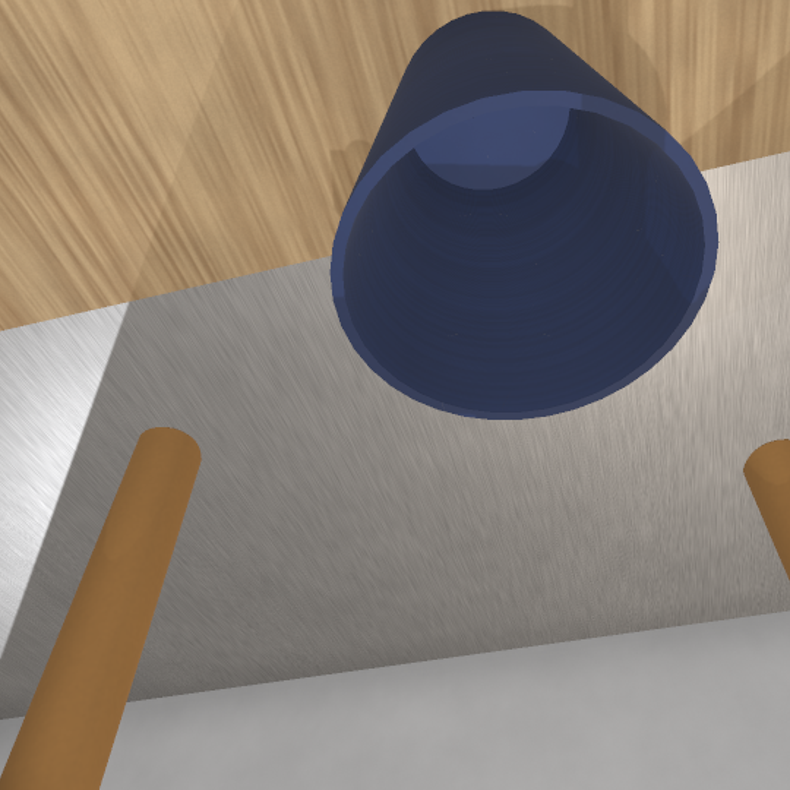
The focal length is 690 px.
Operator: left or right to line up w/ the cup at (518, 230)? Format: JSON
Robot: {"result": "right"}
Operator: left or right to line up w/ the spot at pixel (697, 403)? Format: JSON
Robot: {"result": "right"}
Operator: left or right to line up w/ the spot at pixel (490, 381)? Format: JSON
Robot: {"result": "right"}
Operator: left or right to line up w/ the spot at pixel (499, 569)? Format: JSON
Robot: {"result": "right"}
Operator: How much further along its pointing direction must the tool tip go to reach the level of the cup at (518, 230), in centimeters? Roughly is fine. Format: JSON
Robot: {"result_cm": 14}
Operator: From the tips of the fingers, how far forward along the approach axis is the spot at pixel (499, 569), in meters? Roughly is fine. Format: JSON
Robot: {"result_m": 0.17}
